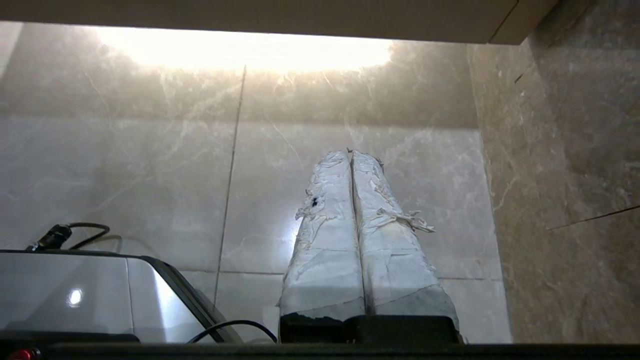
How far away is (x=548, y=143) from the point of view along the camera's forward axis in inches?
20.54

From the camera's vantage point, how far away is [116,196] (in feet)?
2.084

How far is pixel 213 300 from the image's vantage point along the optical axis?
1.952 feet

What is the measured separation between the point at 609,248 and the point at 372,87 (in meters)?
0.530

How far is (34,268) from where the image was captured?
0.381 metres

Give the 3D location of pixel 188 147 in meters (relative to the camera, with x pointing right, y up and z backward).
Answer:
(-0.284, 0.069, -0.682)

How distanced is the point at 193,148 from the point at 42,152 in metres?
0.307

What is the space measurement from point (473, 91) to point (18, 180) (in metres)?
0.999

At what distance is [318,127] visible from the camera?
71.7cm

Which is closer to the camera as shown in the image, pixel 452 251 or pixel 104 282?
pixel 104 282

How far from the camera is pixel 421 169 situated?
690 millimetres

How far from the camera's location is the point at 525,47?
1.930 feet

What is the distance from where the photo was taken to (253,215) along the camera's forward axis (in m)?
0.638

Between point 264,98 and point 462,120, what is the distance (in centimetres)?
45.7

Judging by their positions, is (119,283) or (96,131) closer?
(119,283)

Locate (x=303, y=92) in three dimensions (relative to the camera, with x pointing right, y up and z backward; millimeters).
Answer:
(-44, 204, -747)

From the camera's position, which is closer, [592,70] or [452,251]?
[592,70]

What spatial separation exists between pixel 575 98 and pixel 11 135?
104.2 centimetres

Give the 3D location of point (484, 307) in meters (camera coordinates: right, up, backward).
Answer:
(0.304, -0.240, -0.599)

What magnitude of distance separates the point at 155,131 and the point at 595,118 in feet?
2.552

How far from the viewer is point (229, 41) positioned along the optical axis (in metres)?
0.781
